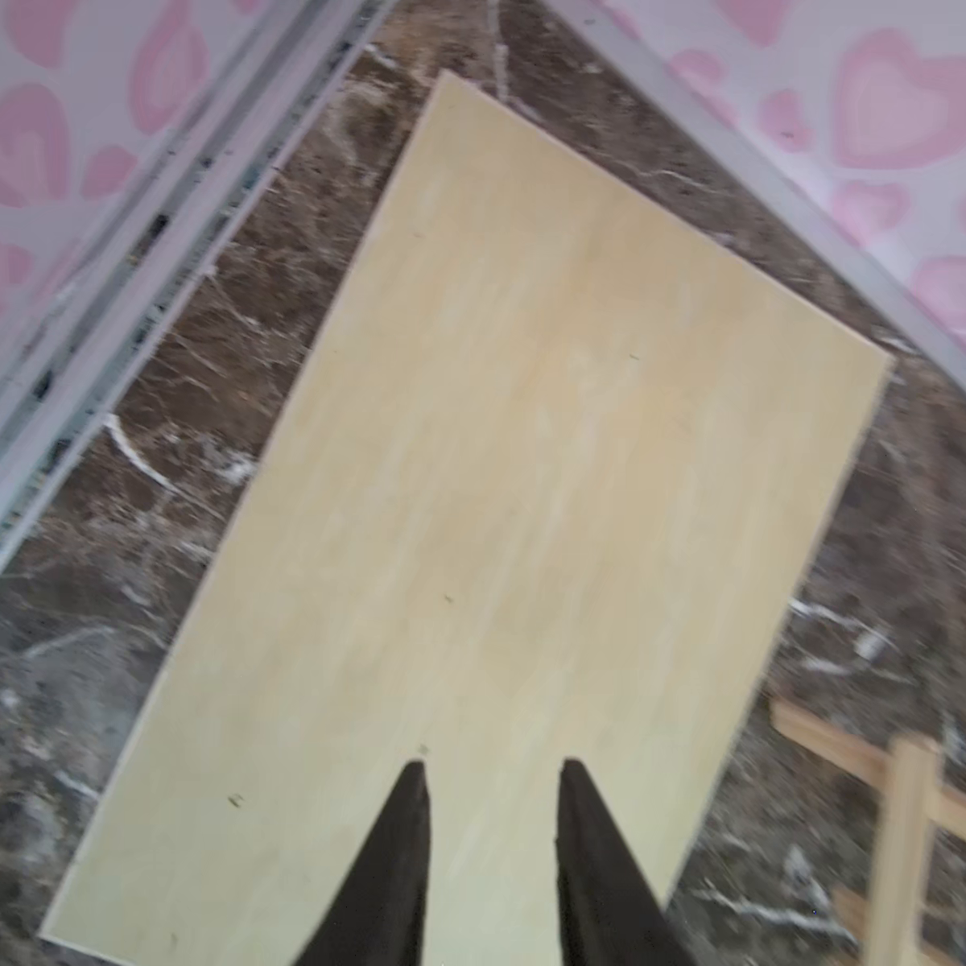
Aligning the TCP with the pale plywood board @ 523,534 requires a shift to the right.
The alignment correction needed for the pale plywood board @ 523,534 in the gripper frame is 0.6 inches right and 2.6 inches down.
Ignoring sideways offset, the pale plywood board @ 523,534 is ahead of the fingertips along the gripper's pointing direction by 7.3 inches.
